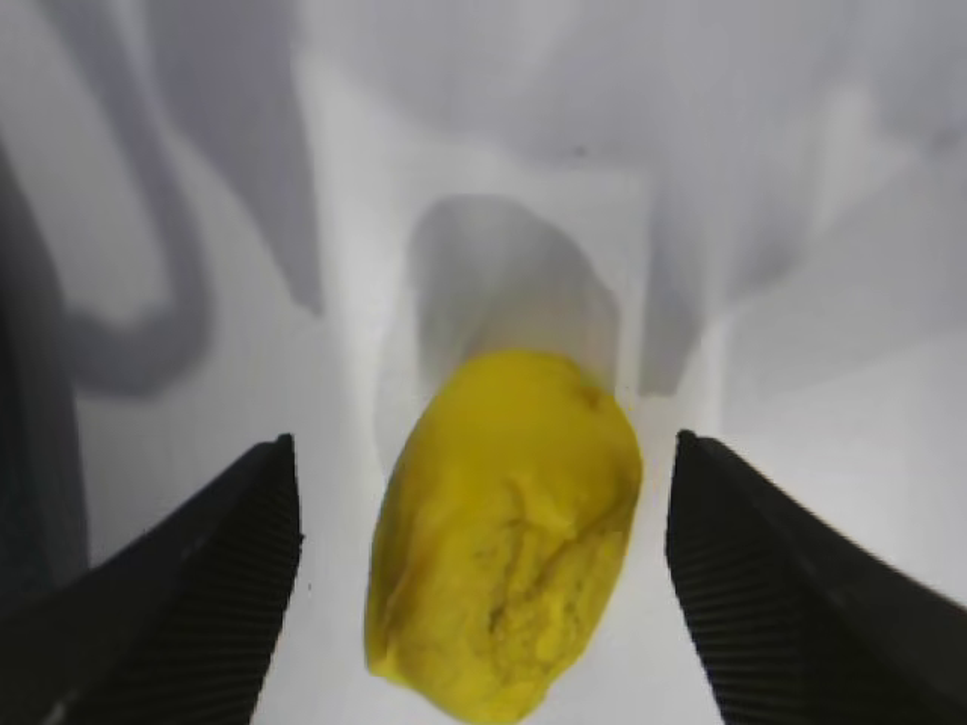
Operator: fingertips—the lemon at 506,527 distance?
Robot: I'd put it at 0.9 centimetres.
